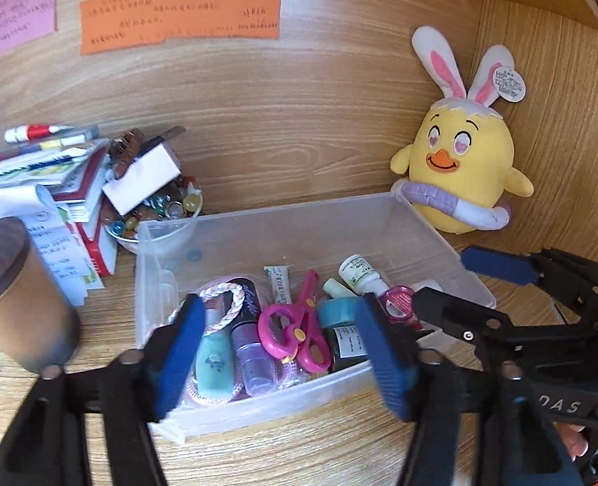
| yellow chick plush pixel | (461, 169) |
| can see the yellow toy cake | N |
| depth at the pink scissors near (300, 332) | 0.196 metres |
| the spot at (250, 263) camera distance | 0.290 metres |
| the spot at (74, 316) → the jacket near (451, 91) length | Jacket not visible |
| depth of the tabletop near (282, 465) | 0.164 metres |
